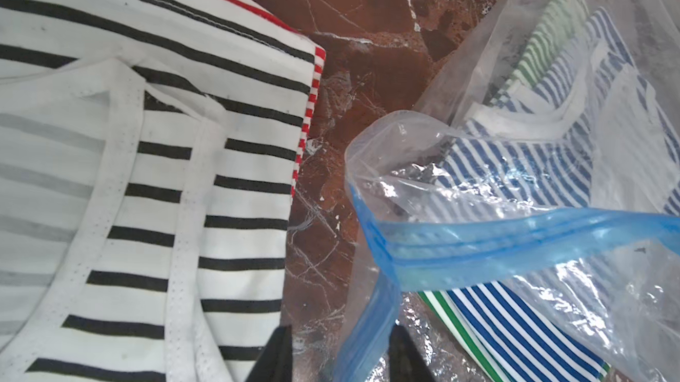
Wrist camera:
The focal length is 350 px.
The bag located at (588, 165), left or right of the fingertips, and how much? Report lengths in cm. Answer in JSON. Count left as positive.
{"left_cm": -21.3}
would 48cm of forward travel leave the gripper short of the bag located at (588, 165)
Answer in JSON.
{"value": false}
